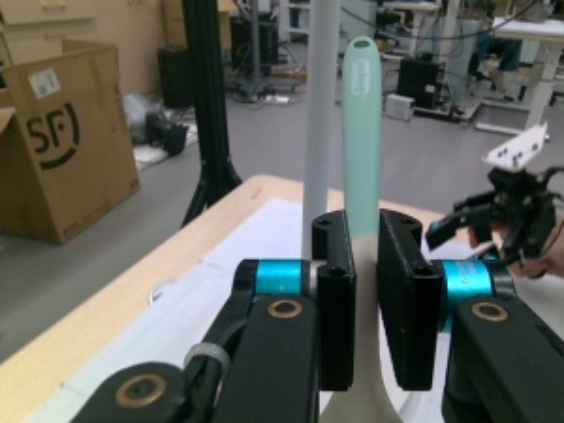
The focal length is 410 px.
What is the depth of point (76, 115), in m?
1.542
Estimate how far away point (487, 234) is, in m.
0.485
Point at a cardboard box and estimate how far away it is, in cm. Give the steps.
Position in the image: (42, 134)
Edges: (4, 67), (98, 217)
Size in the image = sqrt((98 - 4)^2 + (217 - 67)^2) = 177 px
Real size: about 65.3 cm
Depth = focal length * real size / size in the image = 410 * 65.3 / 177 = 151.3 cm
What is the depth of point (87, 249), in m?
1.568
